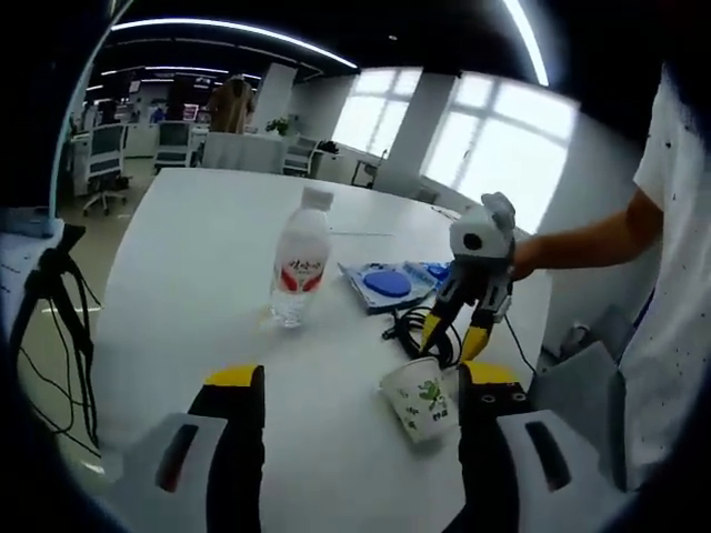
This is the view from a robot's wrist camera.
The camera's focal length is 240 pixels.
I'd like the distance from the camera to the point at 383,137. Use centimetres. 342.2 centimetres
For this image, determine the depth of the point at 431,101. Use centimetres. 263.6 centimetres
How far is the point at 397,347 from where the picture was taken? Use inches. 12.7 inches
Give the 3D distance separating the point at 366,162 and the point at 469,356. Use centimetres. 331.3 centimetres
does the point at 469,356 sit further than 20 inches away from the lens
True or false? false
